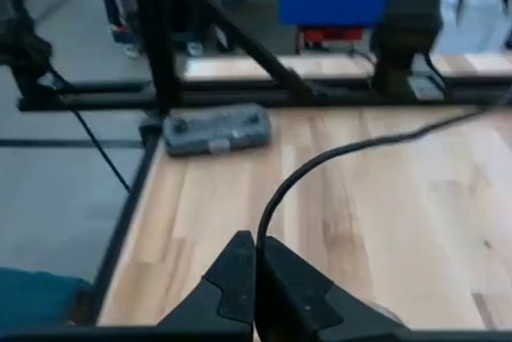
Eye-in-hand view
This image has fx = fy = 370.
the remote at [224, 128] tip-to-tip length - 15 centimetres.
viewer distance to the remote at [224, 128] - 53 centimetres.
